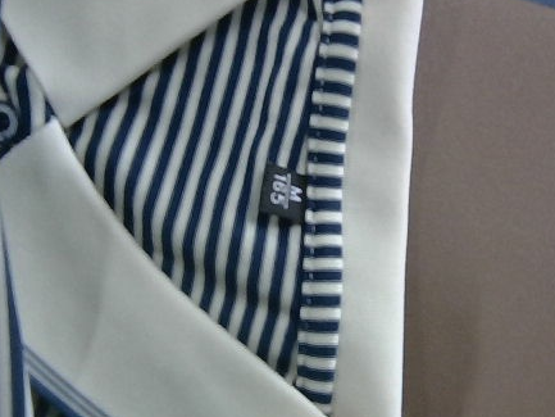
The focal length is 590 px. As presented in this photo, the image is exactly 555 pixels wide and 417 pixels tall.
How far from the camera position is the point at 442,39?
208 mm

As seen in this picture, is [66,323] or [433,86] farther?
[433,86]

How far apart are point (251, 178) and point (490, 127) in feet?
0.285

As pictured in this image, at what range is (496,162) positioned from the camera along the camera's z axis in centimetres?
20.6

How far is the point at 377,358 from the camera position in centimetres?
18.6

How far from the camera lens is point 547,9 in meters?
0.213

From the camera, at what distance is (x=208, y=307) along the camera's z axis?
0.186 m

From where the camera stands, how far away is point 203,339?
0.597 feet

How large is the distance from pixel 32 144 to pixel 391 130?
0.366ft

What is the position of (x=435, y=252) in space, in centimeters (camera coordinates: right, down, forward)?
(5.4, 1.5, 20.0)

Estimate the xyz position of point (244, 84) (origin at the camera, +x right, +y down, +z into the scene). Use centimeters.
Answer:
(-1.1, -4.0, 19.5)

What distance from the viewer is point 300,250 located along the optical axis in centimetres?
19.0

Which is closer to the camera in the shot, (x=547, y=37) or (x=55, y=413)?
(x=55, y=413)

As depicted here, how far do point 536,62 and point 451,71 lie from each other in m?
0.033

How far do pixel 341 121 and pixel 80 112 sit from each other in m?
0.082

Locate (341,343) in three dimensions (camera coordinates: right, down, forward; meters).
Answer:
(0.020, 0.043, 0.186)

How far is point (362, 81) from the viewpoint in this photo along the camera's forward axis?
196mm

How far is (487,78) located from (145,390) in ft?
0.510

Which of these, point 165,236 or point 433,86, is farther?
point 433,86

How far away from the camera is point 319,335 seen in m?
0.186

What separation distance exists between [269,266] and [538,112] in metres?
0.112
